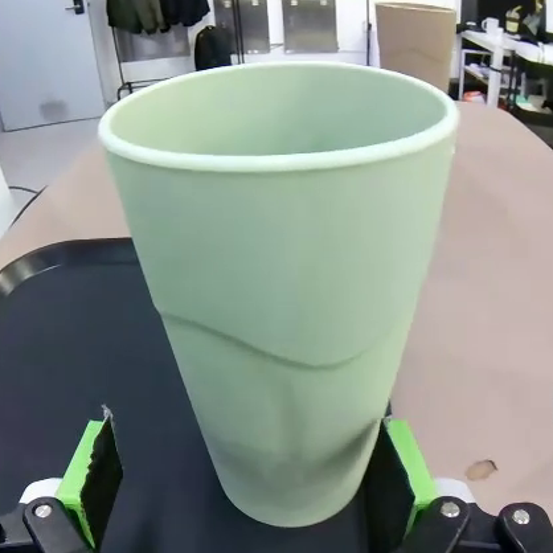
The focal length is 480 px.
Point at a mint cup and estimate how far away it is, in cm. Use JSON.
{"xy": [282, 184], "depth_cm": 7.8}
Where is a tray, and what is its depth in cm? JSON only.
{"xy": [62, 339], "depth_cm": 28.3}
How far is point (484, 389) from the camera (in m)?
0.228
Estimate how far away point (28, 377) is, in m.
0.259
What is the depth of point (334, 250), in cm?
8.6
